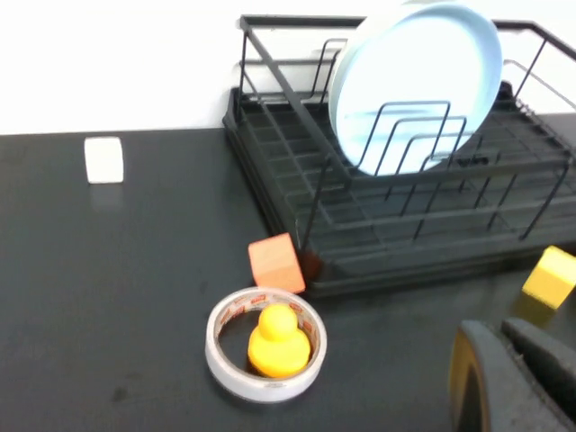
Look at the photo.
Would the plate near 420,65 be right of centre in a horizontally flipped copy of this image?

no

To hold on to the plate near 420,65 with a single half-width crop, which side should I cut away, right or left?

left

